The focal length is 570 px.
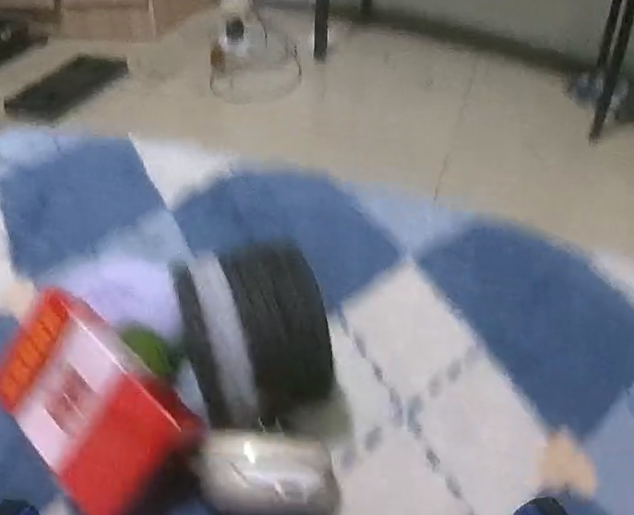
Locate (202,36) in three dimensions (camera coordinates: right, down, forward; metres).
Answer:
(-0.339, -0.694, 1.669)

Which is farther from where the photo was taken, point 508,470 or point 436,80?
point 436,80

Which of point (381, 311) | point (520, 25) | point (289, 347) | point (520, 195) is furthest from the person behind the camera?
point (520, 25)

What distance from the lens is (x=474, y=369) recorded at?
251 mm

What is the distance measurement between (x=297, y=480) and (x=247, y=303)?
2.52 inches

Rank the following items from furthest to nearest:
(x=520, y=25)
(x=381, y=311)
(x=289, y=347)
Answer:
(x=520, y=25), (x=381, y=311), (x=289, y=347)

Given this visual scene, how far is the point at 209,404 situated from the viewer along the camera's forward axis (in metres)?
0.199

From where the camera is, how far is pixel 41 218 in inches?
13.51

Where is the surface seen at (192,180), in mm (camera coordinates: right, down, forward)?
(-77, -49, 354)

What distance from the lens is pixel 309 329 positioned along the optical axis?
0.658 ft

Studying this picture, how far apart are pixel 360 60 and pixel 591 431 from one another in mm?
1472

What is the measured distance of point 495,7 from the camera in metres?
1.592

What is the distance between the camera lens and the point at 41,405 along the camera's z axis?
0.204 meters

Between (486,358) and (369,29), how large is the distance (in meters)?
1.665

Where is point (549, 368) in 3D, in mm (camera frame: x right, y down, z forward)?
(109, 48, 248)

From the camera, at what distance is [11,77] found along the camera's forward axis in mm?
1493

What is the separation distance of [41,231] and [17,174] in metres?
0.073

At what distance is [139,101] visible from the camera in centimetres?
136.6

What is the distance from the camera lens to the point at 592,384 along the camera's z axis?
0.790 feet

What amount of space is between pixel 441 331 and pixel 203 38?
5.295ft

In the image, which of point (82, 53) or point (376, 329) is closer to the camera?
point (376, 329)

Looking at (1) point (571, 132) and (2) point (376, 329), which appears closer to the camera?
(2) point (376, 329)

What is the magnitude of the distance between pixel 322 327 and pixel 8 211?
0.860 feet
